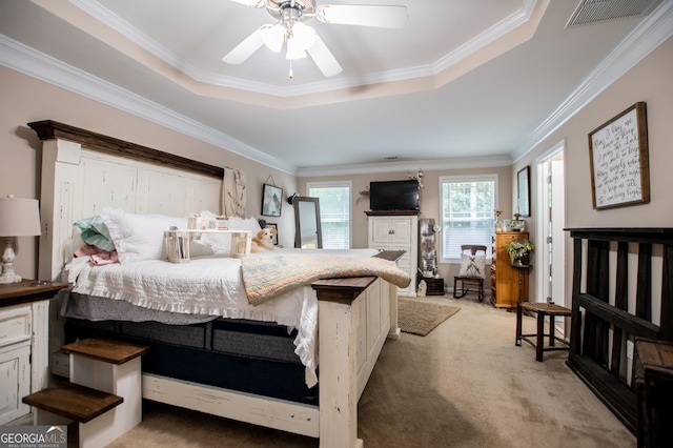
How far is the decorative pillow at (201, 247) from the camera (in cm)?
233.2
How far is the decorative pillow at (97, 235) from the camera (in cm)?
197.8
